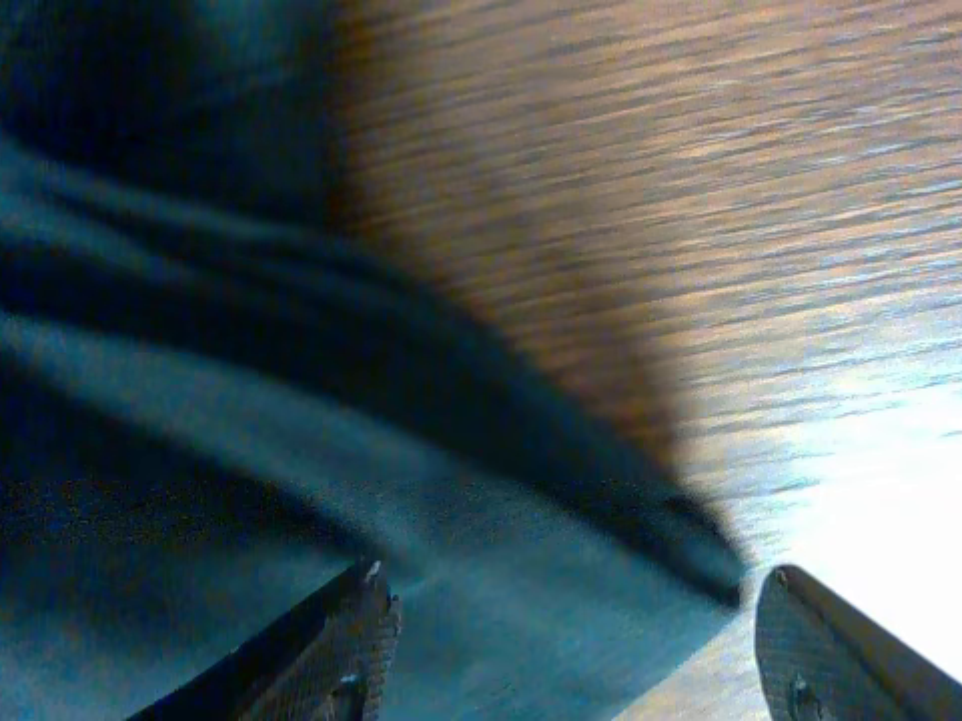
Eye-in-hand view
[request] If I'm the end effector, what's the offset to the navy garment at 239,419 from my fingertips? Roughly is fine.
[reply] 6 centimeters left, 1 centimeter up, 3 centimeters forward.
